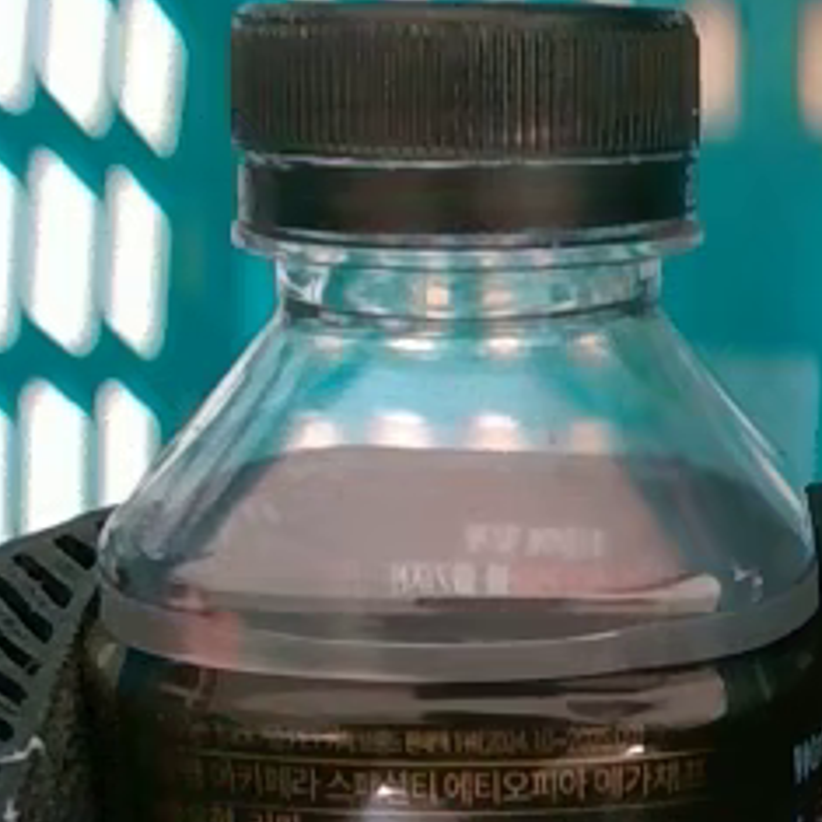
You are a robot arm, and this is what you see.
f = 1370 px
Q1. If you crop this photo a little at a time from the bottom edge, which of the ribbed cap near (x=337, y=82) or the bottle near (x=463, y=652) gets cut off first?
A1. the bottle

Q2. Sorting by position in the frame with the highest in the image listed first, which of the bottle near (x=463, y=652) or the ribbed cap near (x=337, y=82) comes first?
A2. the ribbed cap

